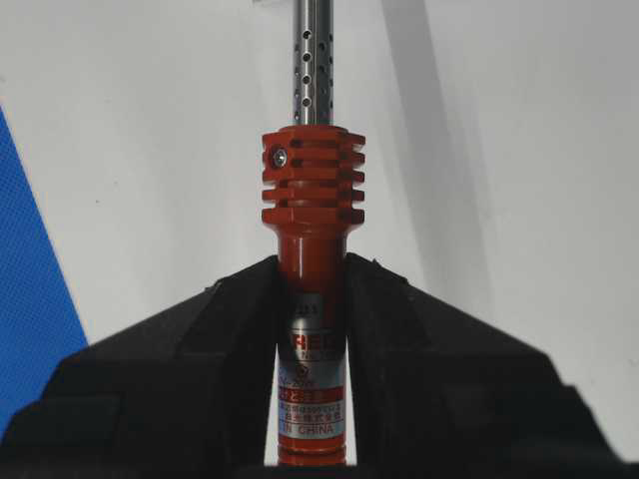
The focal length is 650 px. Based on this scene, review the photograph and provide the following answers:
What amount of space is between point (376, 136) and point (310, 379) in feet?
0.311

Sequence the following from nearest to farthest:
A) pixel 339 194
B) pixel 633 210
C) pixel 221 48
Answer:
pixel 339 194 < pixel 221 48 < pixel 633 210

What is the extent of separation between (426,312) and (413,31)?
123 millimetres

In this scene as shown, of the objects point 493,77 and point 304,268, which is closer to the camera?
point 304,268

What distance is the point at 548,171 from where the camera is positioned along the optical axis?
8.53 inches

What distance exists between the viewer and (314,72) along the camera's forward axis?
0.152 metres

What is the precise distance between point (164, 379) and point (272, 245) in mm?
141

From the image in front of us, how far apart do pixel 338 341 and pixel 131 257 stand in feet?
0.329

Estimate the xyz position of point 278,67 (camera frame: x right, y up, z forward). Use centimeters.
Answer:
(-1.2, 5.7, 20.3)

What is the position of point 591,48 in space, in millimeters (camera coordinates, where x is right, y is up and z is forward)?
(87, 63, 205)

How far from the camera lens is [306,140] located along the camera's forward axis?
0.146 metres

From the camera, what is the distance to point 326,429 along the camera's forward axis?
0.146 metres

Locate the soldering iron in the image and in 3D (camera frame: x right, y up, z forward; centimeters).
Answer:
(312, 214), at (-0.1, 0.8, 14.5)

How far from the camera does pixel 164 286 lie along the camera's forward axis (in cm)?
22.4

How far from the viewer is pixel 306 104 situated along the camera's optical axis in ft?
0.499

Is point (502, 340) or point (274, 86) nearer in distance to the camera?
point (502, 340)

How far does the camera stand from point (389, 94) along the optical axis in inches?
8.13

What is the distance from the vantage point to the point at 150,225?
0.217 metres
